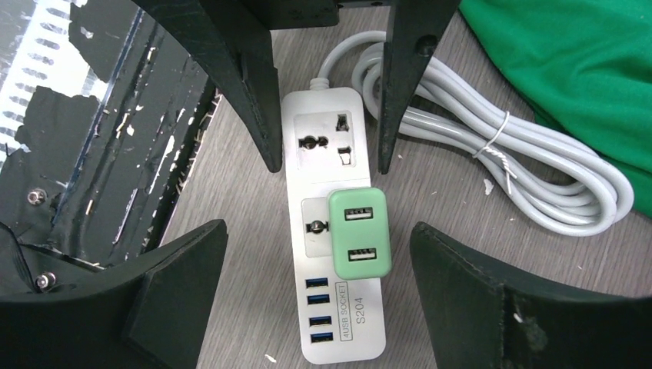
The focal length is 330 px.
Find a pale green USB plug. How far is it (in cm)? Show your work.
Position in the image: (358, 224)
Endpoints: (355, 188), (363, 278)
Size in pixels = sqrt((363 - 355)^2 + (278 - 188)^2) = 90 px
Physical size: about 3.9 cm
Distance from the camera = focal length * physical size / size in pixels = 330 * 3.9 / 90 = 14.3 cm
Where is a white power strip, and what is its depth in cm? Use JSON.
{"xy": [324, 134], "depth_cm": 19.3}
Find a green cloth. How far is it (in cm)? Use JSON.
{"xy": [569, 46], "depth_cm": 20.1}
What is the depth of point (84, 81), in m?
0.219
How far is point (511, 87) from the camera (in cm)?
22.6
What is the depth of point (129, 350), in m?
0.077
